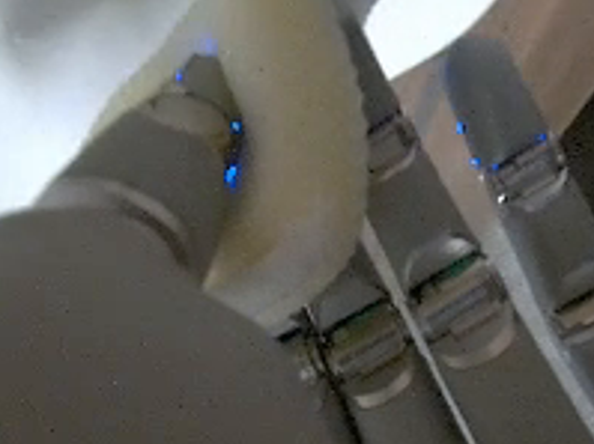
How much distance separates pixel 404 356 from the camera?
4.41 inches

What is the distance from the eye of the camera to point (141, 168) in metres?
0.09

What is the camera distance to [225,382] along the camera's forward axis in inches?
2.21

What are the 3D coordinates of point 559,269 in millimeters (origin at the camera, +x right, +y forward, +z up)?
(47, 115, -8)

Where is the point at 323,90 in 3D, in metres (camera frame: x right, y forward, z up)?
(0.005, 0.107, 0.018)

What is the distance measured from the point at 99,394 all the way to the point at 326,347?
6.8cm

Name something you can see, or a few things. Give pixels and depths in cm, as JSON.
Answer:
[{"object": "sponge", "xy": [297, 52], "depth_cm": 10.9}]

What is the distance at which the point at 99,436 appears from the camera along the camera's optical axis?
5.0 cm

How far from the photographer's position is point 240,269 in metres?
0.10

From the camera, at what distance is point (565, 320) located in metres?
0.11

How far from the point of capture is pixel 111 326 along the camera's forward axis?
0.06 metres

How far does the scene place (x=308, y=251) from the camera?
104mm
